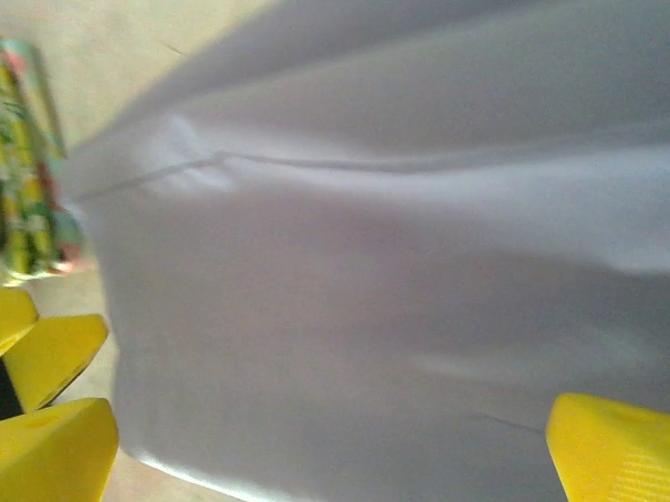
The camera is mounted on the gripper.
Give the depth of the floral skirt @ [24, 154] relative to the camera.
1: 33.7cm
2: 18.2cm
1: 33.7cm
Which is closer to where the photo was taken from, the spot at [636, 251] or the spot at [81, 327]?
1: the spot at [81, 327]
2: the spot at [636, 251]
2: the spot at [636, 251]
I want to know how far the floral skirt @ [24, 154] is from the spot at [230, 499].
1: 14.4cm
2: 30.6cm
2: 30.6cm
